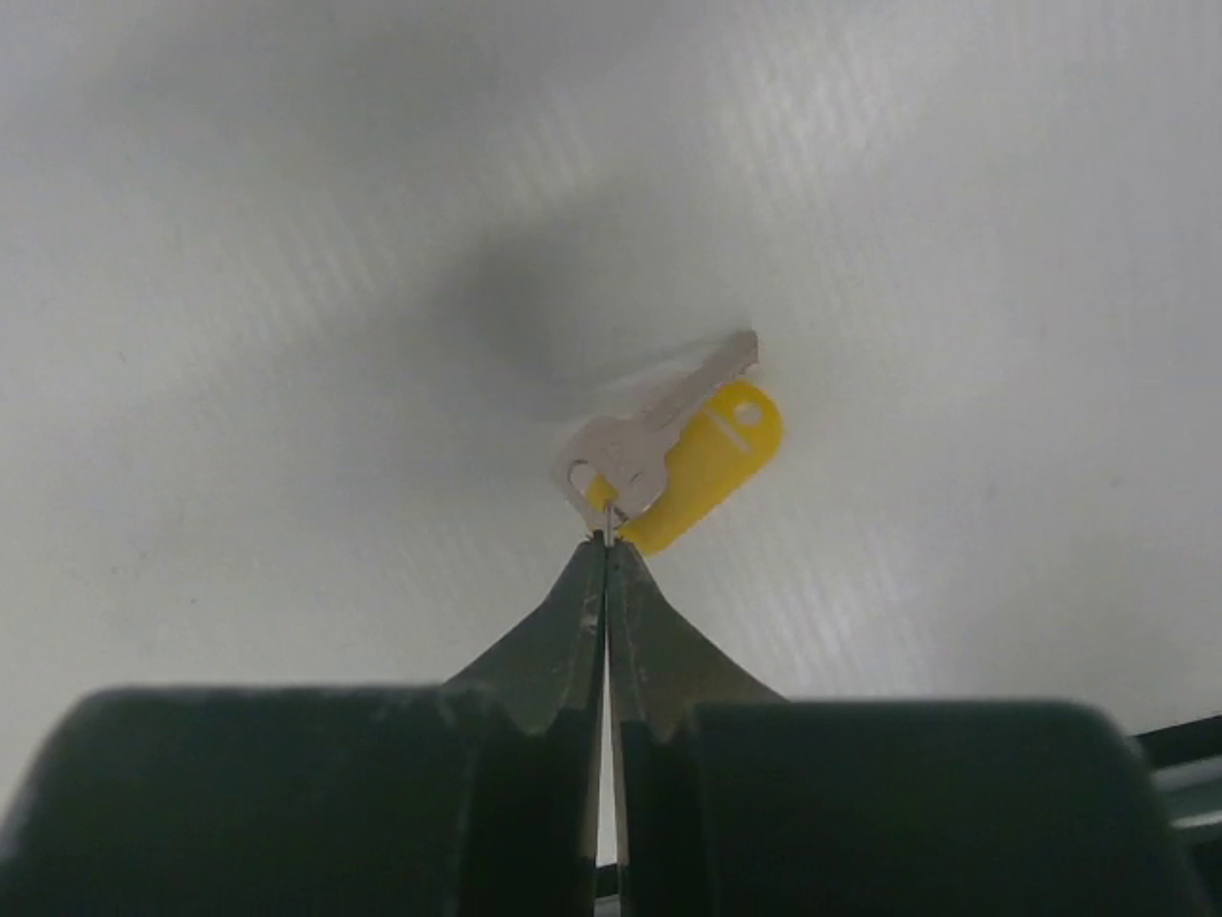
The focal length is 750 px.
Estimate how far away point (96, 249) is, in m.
0.161
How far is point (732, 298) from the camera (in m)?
0.160
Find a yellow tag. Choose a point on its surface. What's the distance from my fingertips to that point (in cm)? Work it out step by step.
Where the fingertips would meet: at (606, 556), depth: about 14.9 cm
Yellow tag: at (732, 438), depth: about 16.6 cm
Ahead = object depth - fingertip depth = 16.6 - 14.9 = 1.7 cm
Right of the fingertips: about 2.8 cm
Down from the fingertips: about -2.4 cm
Total distance = sqrt(ahead^2 + right^2 + down^2) = sqrt(1.7^2 + 2.8^2 + (-2.4)^2) = 4.1 cm
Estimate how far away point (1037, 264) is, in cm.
15.4
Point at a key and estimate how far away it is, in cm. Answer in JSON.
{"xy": [621, 449], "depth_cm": 16.9}
